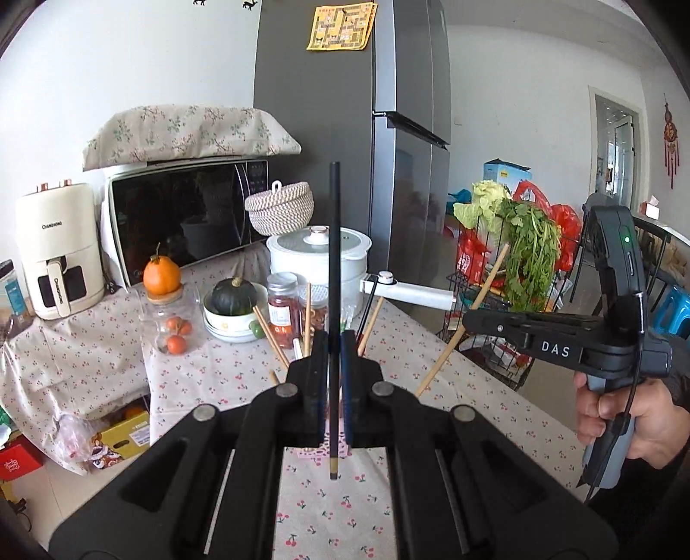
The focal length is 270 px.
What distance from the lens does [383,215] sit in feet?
2.478

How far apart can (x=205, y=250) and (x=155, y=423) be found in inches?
17.75

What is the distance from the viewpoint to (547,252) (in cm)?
36.1

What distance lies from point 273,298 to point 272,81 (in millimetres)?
855

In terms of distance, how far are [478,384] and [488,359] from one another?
227mm

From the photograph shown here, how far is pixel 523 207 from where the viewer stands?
1.273ft

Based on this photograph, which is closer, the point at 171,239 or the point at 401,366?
the point at 401,366

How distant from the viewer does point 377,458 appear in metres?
0.296

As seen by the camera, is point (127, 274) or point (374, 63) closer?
point (127, 274)

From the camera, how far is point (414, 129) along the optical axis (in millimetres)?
788

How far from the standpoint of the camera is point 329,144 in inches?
30.53

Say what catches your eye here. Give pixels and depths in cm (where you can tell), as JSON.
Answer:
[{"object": "air fryer", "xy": [58, 250]}, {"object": "green squash", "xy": [235, 301], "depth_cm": 51.3}, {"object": "black chopstick", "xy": [334, 258], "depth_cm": 13.6}, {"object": "microwave", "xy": [186, 211], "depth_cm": 55.2}, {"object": "wooden chopstick", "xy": [456, 336], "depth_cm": 21.6}]

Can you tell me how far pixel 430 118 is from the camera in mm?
871

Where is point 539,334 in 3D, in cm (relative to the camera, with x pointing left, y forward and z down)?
(-12.5, 12.2, 3.8)

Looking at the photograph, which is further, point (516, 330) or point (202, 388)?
point (202, 388)

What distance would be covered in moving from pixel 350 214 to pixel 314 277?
36.4cm

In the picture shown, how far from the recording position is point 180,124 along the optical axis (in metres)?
0.446

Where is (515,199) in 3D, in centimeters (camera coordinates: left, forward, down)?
(-37.9, 44.3, -15.0)
